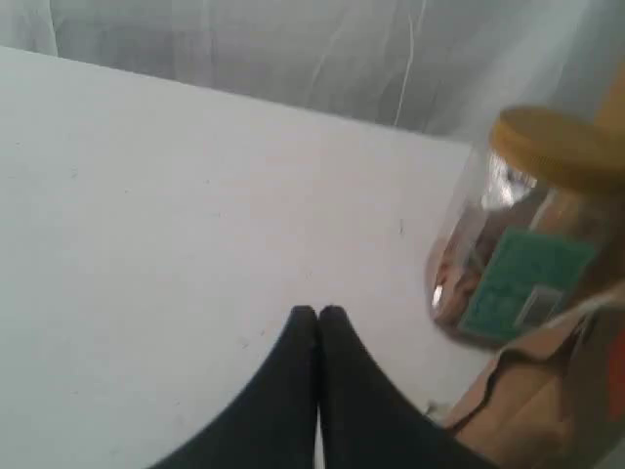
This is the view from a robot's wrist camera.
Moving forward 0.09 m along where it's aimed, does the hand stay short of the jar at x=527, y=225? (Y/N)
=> Y
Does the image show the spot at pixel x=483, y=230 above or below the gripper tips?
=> Above
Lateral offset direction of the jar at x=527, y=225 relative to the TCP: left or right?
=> Right
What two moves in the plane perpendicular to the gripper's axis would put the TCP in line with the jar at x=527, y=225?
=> 0.142 m to the right; 0.049 m down
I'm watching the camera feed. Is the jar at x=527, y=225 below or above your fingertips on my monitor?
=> Above
